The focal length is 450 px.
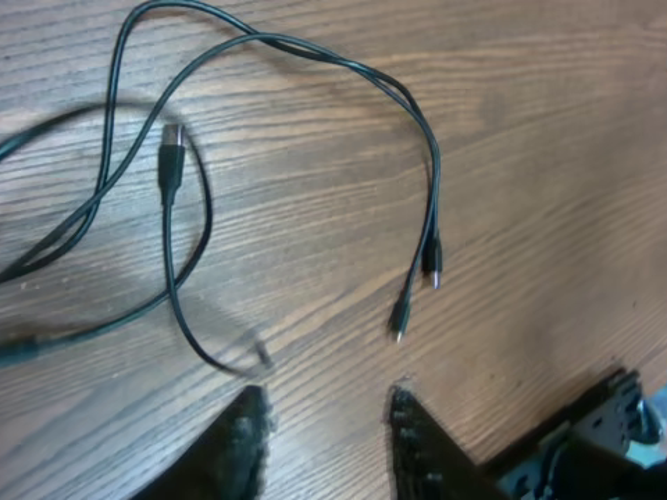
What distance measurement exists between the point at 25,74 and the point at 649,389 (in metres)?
0.678

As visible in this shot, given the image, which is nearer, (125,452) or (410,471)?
(410,471)

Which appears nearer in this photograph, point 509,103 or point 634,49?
point 509,103

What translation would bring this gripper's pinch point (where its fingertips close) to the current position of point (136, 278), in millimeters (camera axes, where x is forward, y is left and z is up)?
(180, 119, 17)

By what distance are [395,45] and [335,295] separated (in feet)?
0.663

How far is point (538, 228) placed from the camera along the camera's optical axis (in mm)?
439

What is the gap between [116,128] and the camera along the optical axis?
0.268 metres

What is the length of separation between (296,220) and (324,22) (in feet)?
0.477

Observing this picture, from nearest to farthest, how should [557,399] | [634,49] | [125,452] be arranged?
[125,452]
[557,399]
[634,49]

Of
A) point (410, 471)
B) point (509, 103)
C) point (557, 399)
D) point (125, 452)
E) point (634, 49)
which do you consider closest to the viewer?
point (410, 471)

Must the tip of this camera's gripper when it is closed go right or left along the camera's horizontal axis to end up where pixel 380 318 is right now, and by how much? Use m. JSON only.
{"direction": "right", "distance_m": 0.038}

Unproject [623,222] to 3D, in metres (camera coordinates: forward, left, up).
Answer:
(0.503, -0.325, 0.030)

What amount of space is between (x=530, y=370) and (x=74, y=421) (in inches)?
15.27

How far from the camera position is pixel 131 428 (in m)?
0.277

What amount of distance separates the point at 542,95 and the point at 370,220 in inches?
9.12

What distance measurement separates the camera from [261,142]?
30.9 cm

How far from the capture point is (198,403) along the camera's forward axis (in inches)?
11.61

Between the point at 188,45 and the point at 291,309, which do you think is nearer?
the point at 188,45

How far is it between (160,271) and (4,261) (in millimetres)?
81

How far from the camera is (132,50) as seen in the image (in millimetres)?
270

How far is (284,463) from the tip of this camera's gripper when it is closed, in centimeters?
26.1

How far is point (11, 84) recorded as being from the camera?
9.59 inches

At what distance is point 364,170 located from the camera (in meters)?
0.347

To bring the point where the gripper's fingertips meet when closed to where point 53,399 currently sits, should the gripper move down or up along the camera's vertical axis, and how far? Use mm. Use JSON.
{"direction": "down", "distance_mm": 52}

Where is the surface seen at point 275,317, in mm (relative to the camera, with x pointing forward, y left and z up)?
(318, 41, -47)

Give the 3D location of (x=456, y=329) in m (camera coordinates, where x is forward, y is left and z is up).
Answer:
(0.395, -0.108, -0.070)

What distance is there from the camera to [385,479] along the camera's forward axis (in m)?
0.365
